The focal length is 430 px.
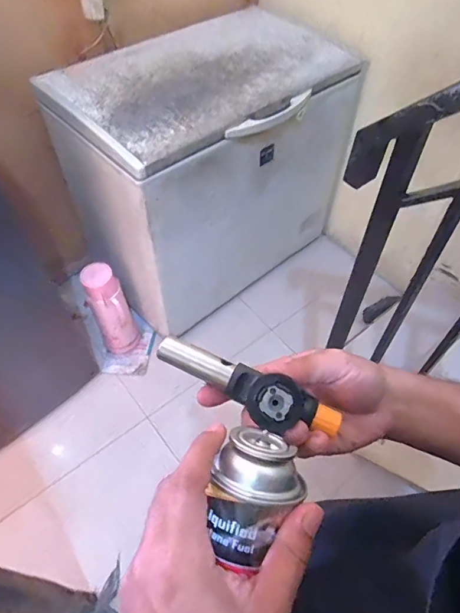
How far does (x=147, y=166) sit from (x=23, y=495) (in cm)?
109.8

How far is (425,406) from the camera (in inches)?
13.45

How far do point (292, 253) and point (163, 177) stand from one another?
76.9cm

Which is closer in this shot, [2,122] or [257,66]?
[257,66]

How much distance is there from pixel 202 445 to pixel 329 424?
10.0cm

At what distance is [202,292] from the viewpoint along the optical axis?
1588 mm

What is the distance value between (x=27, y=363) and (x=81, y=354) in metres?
0.18

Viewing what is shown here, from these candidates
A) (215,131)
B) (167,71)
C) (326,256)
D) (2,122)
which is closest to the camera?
(215,131)

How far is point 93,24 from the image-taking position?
1318 millimetres

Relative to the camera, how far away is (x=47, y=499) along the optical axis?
4.508 feet

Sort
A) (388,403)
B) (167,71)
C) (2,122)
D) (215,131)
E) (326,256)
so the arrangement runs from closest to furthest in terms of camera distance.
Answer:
(388,403) < (215,131) < (167,71) < (2,122) < (326,256)

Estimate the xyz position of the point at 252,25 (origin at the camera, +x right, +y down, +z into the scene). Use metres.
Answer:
(0.073, -0.909, 1.376)

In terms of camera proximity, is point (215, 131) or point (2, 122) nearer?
point (215, 131)

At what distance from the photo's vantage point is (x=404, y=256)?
1700 mm

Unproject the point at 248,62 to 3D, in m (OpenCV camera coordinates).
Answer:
(0.057, -0.733, 1.279)

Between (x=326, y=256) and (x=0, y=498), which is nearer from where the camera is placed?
(x=0, y=498)

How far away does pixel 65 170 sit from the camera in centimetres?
140.5

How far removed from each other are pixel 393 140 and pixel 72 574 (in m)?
1.41

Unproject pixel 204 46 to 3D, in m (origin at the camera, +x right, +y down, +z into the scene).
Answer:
(-0.083, -0.833, 1.367)

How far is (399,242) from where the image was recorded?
1.66 metres

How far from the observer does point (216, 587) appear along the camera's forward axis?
8.54 inches

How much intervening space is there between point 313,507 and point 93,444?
1388mm

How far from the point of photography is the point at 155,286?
1448 mm
